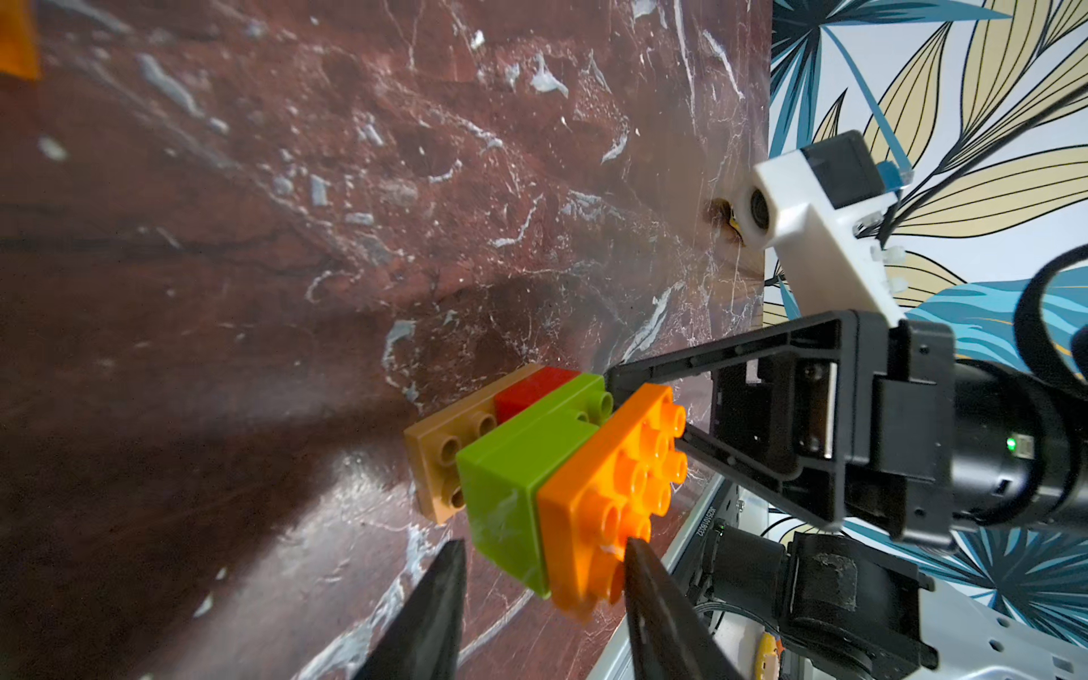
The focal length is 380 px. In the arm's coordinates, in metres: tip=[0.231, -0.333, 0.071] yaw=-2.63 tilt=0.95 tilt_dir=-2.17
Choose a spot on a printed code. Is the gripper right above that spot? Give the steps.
Printed code: at (709, 518)
Going straight down, the gripper lands at: (542, 554)
Gap right in the picture ~ 0.316 m
Gap up in the picture ~ -0.145 m (as if seen from straight overhead; perspective puts the point's pixel above the landing spot)
Picture right, in the arm's axes = (cos(yaw), sin(yaw)) = (cos(-2.63), sin(-2.63)) = (-0.872, -0.490)
Picture up, in the arm's axes = (-sin(yaw), cos(yaw)) = (0.490, -0.872)
Move = gap right * picture right + gap up * picture up = 0.316 * (-0.872, -0.490) + (-0.145) * (0.490, -0.872) = (-0.347, -0.028) m
Goal = tip + move = (0.231, -0.333) + (-0.347, -0.028) = (-0.116, -0.361) m
Length of the move = sqrt((-0.347)**2 + (-0.028)**2) = 0.348 m
Lined up (within 0.02 m)? 0.348 >= 0.02, so no
